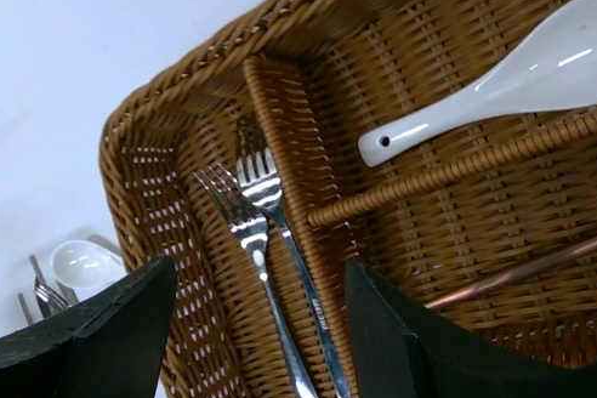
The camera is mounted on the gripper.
- Horizontally speaking, is the copper stick at (528,269) between the fork at (248,225) and the left edge of the image?
= no
- Which of the fork at (248,225) or the copper stick at (528,269) would come nearer the other if slid leftward in the camera's view?
= the copper stick
- If the image were rotated 180 degrees, which side would the wicker tray at (413,12) be on, right or left?
= left
